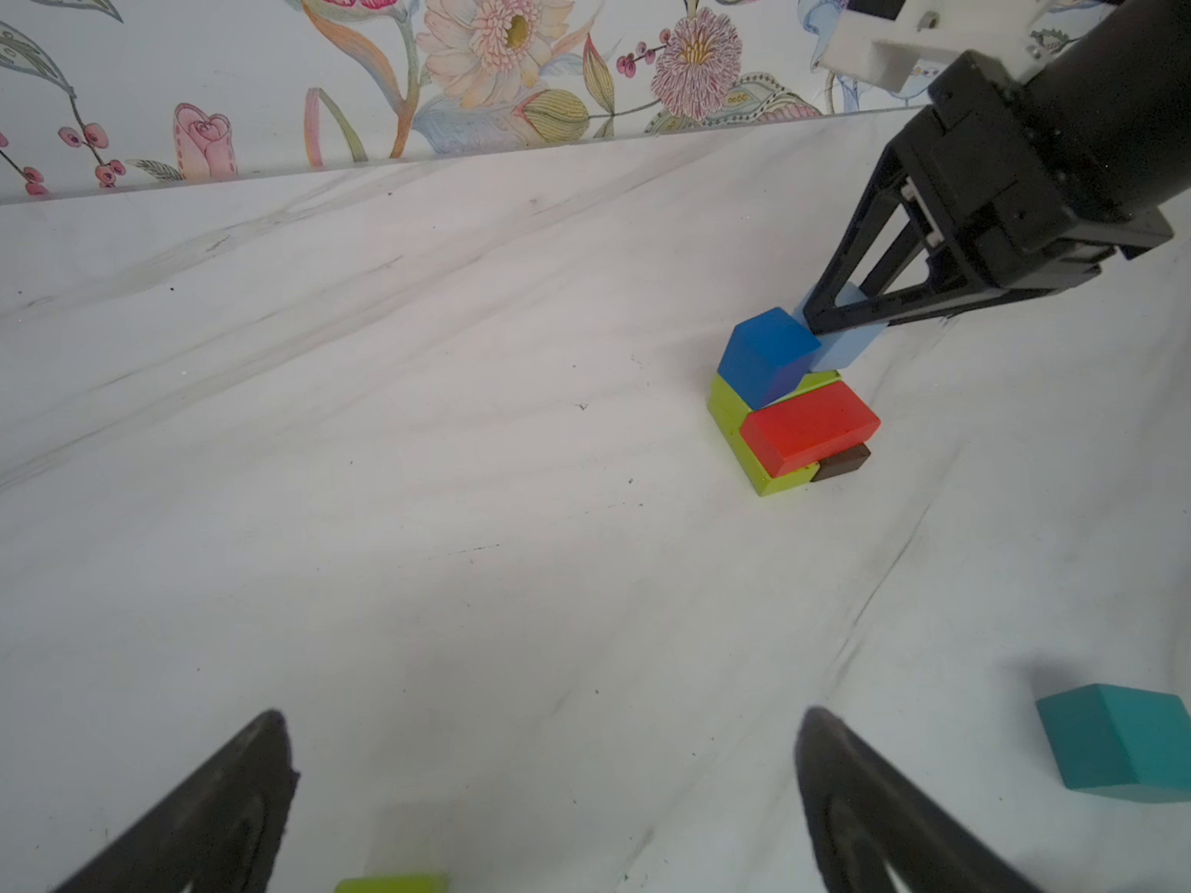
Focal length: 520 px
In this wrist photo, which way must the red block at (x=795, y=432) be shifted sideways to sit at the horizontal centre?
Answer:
left
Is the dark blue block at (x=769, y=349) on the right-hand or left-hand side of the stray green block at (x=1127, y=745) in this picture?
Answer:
left
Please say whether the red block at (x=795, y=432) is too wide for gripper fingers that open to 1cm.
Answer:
yes
